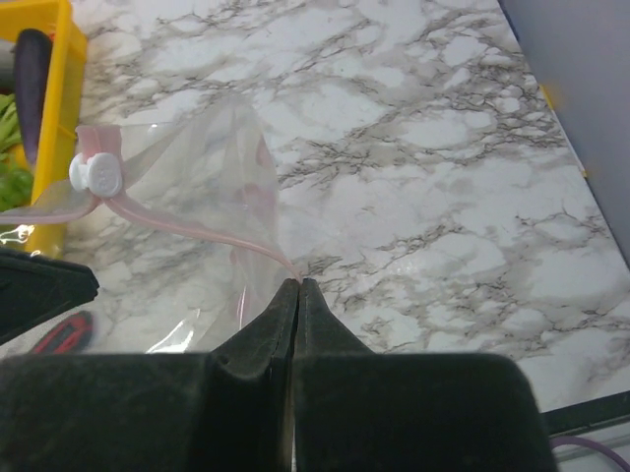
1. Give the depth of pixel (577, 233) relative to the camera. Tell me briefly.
42.7 cm or so.
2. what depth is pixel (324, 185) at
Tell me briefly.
That's 46.9 cm.
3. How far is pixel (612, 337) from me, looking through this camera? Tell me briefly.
The depth is 39.7 cm.
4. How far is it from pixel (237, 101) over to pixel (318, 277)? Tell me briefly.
The distance is about 25.8 cm.
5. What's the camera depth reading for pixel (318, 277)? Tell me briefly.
Maybe 44.1 cm.
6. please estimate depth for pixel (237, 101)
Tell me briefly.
50.9 cm.
